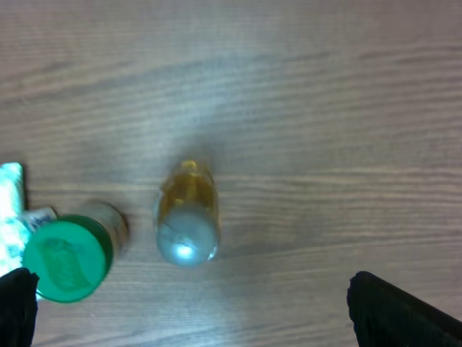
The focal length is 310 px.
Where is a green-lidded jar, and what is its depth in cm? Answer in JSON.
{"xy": [73, 249], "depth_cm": 23.8}
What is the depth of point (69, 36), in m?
0.305
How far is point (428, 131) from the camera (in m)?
0.317
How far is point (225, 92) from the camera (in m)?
0.312
